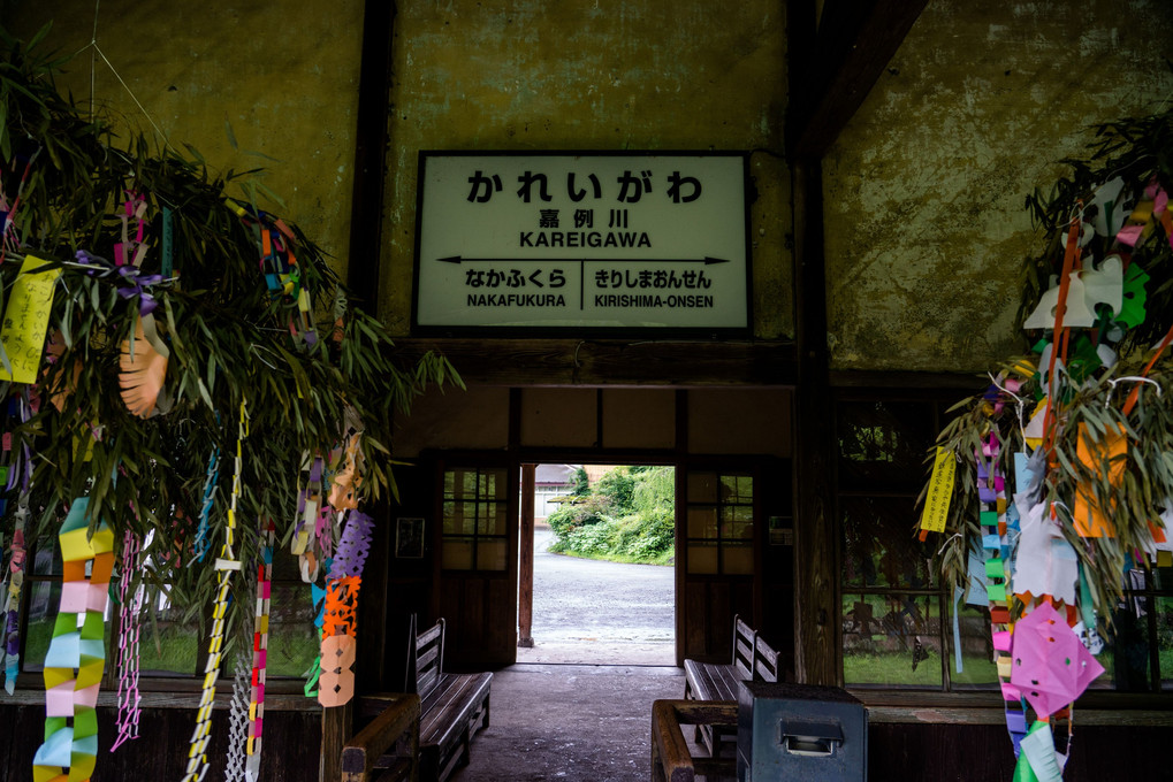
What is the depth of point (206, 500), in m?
1.70
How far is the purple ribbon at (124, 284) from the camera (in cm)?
137.6
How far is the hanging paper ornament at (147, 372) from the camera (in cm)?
137.1
